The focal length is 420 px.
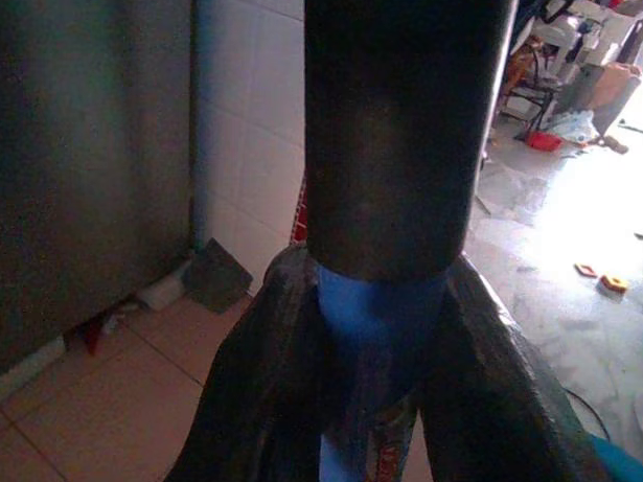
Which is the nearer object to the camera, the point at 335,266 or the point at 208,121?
the point at 335,266

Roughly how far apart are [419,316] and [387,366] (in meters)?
0.01

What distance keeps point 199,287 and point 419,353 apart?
1.03 meters

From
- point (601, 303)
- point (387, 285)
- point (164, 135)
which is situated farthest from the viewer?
point (601, 303)

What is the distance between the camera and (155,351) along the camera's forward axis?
2.989 feet

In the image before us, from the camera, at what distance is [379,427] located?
3.14 inches

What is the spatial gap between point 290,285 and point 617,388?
4.509 feet

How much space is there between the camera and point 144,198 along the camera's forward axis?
86.4 cm

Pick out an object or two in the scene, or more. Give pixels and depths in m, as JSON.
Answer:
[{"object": "blue broom handle", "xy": [371, 333], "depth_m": 0.064}]

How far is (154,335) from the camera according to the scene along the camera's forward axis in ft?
3.09

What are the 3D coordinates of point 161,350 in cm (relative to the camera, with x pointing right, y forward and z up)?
(-34.4, 91.6, -23.6)

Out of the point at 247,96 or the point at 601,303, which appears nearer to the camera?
the point at 247,96

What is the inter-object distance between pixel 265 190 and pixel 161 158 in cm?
22.5

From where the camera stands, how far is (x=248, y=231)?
101.9cm

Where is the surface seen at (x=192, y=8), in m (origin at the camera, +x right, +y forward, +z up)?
(-0.240, 0.778, 0.433)

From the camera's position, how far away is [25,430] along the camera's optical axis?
0.76 m

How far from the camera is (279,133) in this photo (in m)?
0.87

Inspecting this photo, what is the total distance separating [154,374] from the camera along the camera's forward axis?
0.88 m
